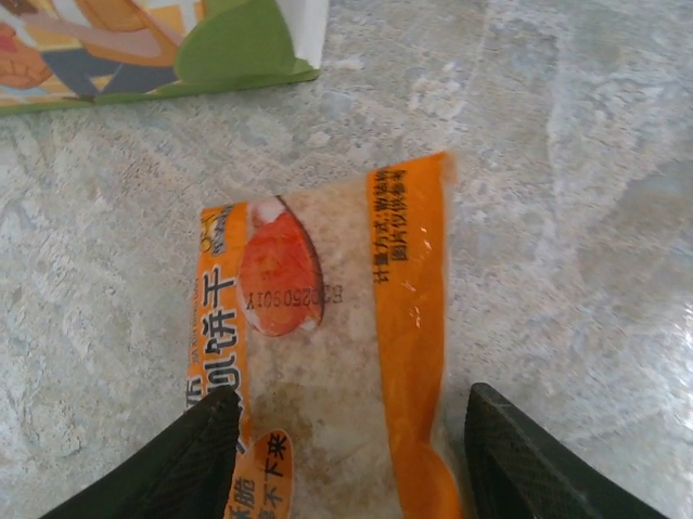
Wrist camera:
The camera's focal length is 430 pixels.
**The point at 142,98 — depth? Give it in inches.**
Estimated at 6.3 inches.

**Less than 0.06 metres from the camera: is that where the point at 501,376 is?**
no

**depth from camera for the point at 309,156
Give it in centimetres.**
13.5 centimetres, roughly.

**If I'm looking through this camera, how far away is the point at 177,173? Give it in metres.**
About 0.149 metres.

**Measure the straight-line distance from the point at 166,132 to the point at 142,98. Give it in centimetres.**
I'd say 1.8 centimetres.

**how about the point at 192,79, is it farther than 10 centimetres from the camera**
yes

